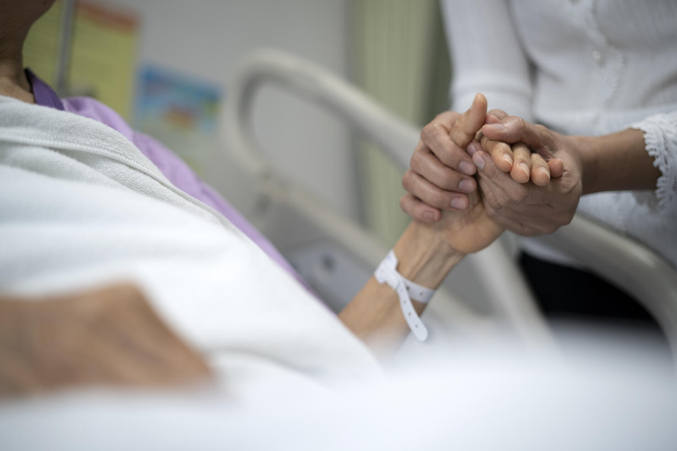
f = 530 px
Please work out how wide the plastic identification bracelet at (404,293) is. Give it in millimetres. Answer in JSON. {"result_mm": 26}
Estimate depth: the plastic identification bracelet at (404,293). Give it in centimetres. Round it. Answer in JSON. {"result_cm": 53}
